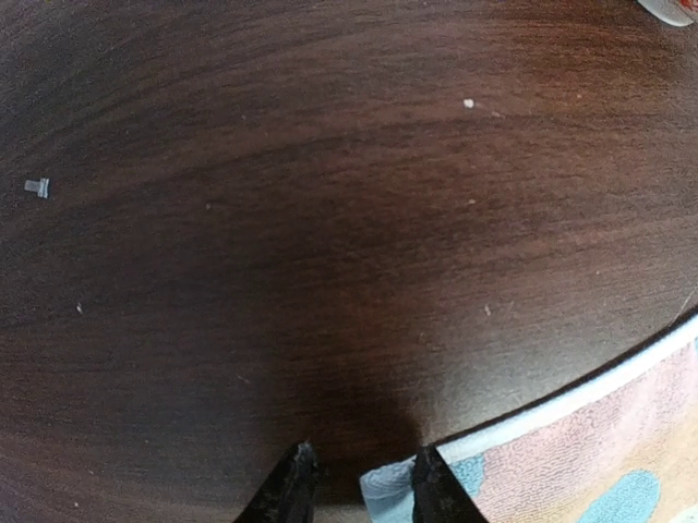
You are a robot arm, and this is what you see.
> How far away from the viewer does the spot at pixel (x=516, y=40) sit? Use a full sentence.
The z-distance from the camera to the spot at pixel (x=516, y=40) is 8.8 cm.
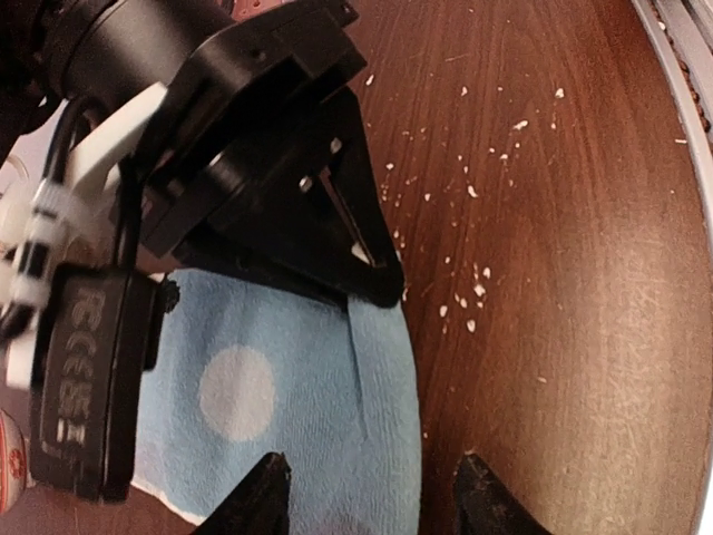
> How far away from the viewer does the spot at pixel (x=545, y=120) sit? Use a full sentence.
The z-distance from the camera to the spot at pixel (x=545, y=120) is 16.1 cm.
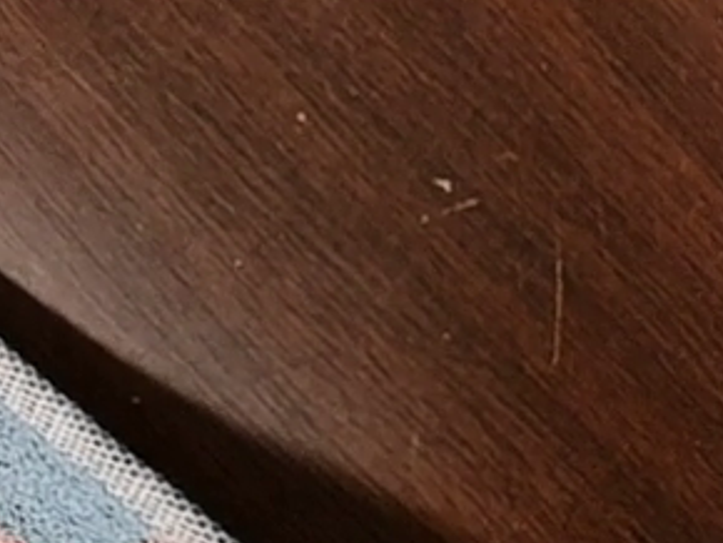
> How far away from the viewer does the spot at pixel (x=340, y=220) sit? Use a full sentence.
The z-distance from the camera to the spot at pixel (x=340, y=220) is 10.0 cm.
